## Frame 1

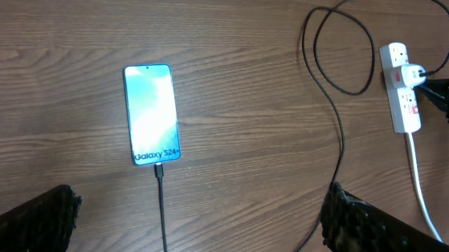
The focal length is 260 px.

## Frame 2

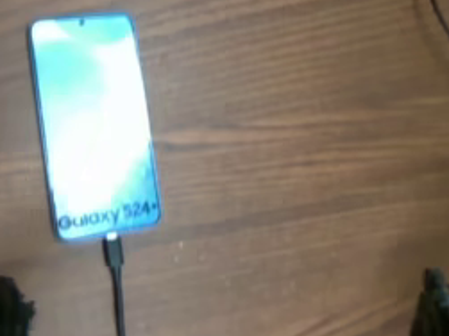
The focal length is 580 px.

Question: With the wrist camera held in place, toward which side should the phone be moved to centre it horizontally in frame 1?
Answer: right

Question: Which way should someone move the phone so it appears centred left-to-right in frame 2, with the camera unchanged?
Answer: right

